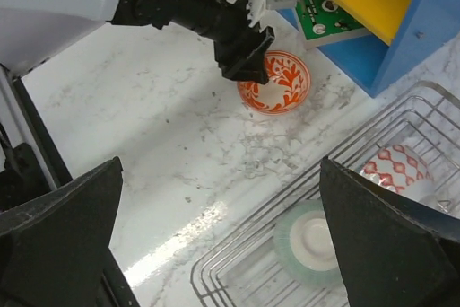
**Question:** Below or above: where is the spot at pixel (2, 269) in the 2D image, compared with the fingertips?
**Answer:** below

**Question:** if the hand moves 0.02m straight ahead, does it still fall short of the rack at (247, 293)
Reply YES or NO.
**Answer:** YES

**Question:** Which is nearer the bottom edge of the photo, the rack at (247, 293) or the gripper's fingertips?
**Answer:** the rack at (247, 293)

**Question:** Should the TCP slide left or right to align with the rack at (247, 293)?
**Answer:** right

